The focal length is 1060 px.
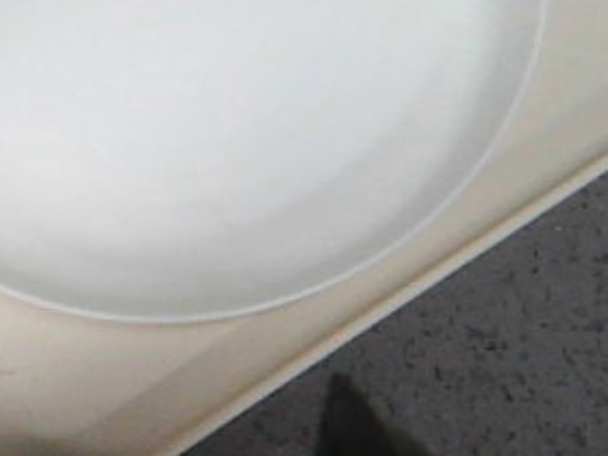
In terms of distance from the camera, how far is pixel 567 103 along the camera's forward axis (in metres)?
0.277

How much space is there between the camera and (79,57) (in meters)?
0.272

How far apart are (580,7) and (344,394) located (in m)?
0.187

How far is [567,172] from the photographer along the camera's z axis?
27.1 cm

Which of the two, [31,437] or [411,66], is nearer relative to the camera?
[31,437]

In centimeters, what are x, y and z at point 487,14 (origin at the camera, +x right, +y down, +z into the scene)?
(4.5, -5.4, 27.7)

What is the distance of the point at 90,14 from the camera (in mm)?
277

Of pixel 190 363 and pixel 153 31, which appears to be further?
pixel 153 31

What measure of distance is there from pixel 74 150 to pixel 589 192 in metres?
0.127

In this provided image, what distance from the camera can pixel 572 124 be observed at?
10.83 inches

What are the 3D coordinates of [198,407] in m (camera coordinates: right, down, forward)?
(-0.025, 0.042, 0.248)

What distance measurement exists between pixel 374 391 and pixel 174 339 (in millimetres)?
48

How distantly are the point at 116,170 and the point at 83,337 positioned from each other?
4.3cm

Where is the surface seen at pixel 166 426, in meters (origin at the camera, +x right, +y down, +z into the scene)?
(-0.032, 0.046, 0.246)

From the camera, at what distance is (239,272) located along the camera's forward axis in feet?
0.834

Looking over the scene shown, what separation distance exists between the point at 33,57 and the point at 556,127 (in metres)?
0.133

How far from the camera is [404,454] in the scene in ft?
0.345

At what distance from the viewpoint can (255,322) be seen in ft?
0.836

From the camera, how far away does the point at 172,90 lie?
0.889 ft

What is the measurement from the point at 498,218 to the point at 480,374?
3.9cm
